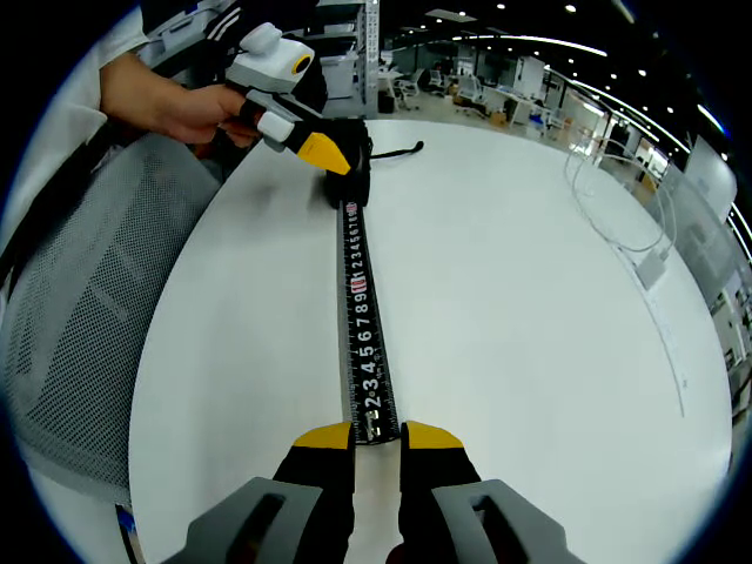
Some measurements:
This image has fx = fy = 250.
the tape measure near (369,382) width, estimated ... 2 centimeters.
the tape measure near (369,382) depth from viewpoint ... 12 centimeters.
